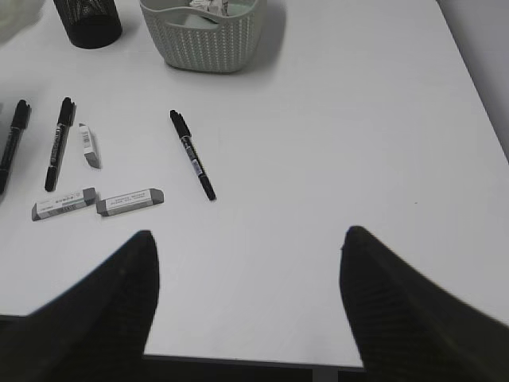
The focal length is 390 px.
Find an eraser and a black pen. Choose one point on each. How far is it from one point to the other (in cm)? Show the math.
Eraser: at (124, 203), depth: about 39.1 cm
Black pen: at (184, 134), depth: about 44.9 cm
Difference across the image: about 9.0 cm
Depth difference = 44.9 - 39.1 = 5.8 cm
Distance = sqrt(difference across the image^2 + depth difference^2) = sqrt(9.0^2 + 5.8^2) = 10.7 cm
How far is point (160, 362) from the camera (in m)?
0.323
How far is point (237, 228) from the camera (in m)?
0.384
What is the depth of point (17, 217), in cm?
39.5
